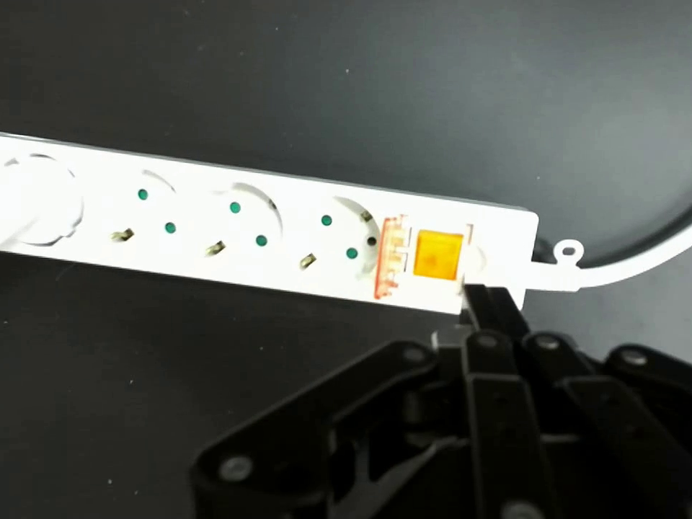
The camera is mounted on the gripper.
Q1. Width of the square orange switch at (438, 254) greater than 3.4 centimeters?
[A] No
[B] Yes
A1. A

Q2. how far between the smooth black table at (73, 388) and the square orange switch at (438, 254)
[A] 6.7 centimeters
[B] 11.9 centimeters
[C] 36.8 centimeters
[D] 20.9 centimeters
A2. D

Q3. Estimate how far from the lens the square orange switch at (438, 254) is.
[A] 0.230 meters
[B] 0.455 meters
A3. A

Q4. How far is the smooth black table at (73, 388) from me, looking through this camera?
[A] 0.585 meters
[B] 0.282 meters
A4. B

